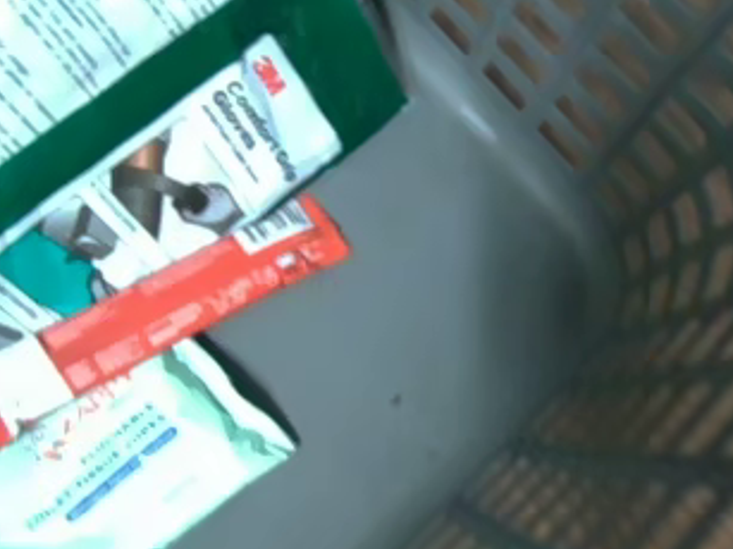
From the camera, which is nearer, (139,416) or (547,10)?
(547,10)

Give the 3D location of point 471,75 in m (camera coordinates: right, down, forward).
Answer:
(0.049, -0.091, 0.361)

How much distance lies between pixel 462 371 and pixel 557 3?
15.5 centimetres

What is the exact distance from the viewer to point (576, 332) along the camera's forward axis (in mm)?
344

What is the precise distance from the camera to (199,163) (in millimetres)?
324

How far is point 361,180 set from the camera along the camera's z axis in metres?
0.360

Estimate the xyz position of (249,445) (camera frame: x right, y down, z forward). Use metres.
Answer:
(-0.046, 0.069, 0.321)

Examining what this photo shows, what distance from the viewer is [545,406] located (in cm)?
32.4

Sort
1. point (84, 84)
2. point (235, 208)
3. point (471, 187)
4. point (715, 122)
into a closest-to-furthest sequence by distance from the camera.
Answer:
point (715, 122), point (84, 84), point (235, 208), point (471, 187)

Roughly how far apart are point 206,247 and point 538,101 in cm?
15.3

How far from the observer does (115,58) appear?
0.955ft

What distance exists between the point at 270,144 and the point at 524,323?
0.133 m

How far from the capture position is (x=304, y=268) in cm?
34.3

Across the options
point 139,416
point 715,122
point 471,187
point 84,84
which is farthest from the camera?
point 471,187

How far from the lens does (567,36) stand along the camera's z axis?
0.968ft

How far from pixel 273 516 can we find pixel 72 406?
8.8 centimetres

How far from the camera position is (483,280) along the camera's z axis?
0.350 meters

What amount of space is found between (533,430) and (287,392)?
10.4cm

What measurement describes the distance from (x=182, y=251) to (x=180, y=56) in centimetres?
7.8

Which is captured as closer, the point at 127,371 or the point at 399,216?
the point at 127,371

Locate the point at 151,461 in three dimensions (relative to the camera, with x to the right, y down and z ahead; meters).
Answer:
(-0.082, 0.073, 0.314)

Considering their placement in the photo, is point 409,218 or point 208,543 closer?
point 208,543

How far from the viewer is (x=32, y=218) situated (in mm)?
299
